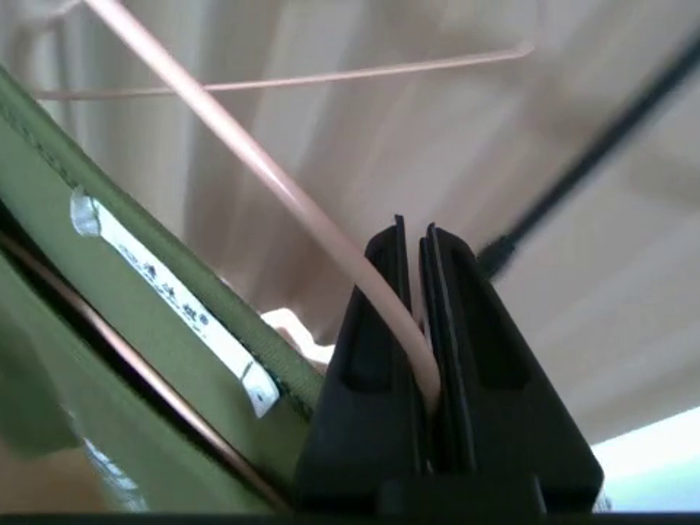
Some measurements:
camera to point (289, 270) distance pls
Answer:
98.9 cm
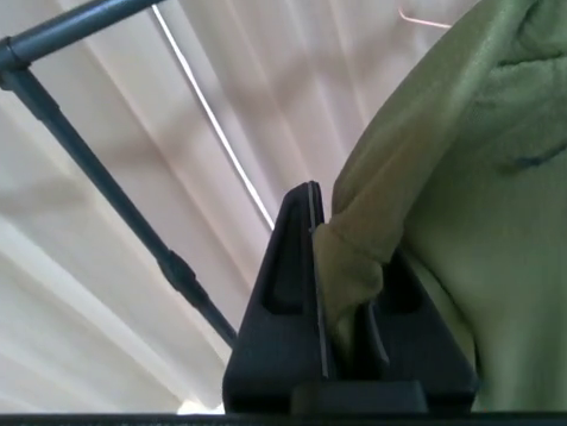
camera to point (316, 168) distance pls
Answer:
73.3 cm
